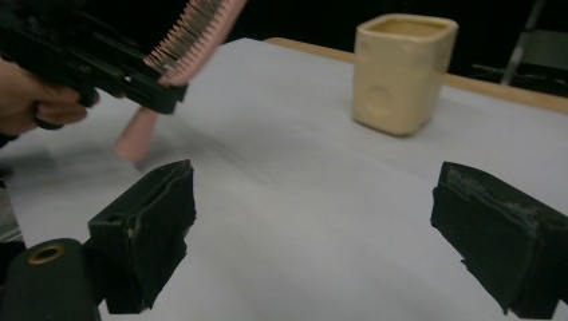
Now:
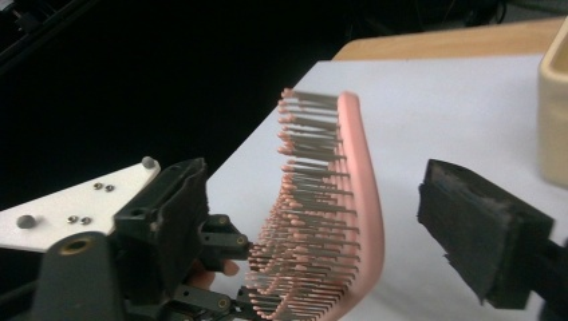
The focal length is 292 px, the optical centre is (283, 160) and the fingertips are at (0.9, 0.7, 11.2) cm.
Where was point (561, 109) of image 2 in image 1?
[367, 54]
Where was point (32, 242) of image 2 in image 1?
out of view
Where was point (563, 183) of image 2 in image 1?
[365, 123]
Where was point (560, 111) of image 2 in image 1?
[365, 56]
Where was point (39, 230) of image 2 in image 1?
out of view
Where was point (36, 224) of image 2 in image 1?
out of view
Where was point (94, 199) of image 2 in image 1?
out of view
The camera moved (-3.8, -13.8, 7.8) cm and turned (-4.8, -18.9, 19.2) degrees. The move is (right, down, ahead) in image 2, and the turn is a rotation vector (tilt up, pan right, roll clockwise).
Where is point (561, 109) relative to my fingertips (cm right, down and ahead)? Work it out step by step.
Same point in image 1: (367, 54)
Lens distortion: small
Corrected for the turn = (367, 54) rotated by (4.8, 18.9, -19.2) degrees = (436, -37)
Disparity in y = -37 - 109 = -146 px
Pixels from centre = -37 - 160 = -197 px
Depth = (focal length * move down - pixels from centre * move ahead) / disparity = (292 * (-13.8) - (-197) * 7.8) / (-146) = (-4029.6 - (-1536.6)) / (-146) = -2493 / (-146) = 17.1 cm
Right of the camera = (x - centre x) * depth / focal length = (561 - 283) * 17.1 / 292 = 16.3 cm
Down from the camera = (y - centre y) * depth / focal length = (109 - 160) * 17.1 / 292 = -3.0 cm
From the fingertips = (right, down, depth) - fingertips = (16.3, -3.0, 17.1) - (0.9, 0.7, 11.2) = (15.4, -3.7, 5.9) cm
Would closing now pinch that exact spot? no
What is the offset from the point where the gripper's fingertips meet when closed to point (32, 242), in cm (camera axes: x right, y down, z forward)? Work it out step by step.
Same point in image 1: out of view, so can't triangulate
Depth by eye: about 14.0 cm
Right of the camera = (x - centre x) * depth / focal length = (32 - 283) * 14.0 / 292 = -12.0 cm
Down from the camera = (y - centre y) * depth / focal length = (242 - 160) * 14.0 / 292 = 3.9 cm
From the fingertips = (right, down, depth) - fingertips = (-12.0, 3.9, 14.0) - (0.9, 0.7, 11.2) = (-12.9, 3.2, 2.8) cm
Would closing now pinch that exact spot? no
